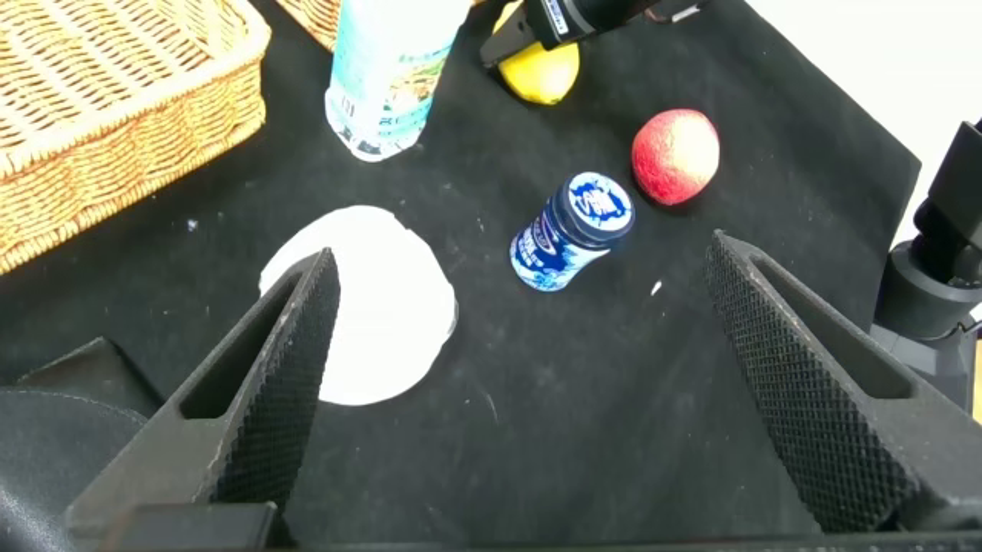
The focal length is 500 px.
| grip width for the small blue-capped bottle (cm) | 4.3 |
| the small blue-capped bottle length estimate (cm) | 8.6 |
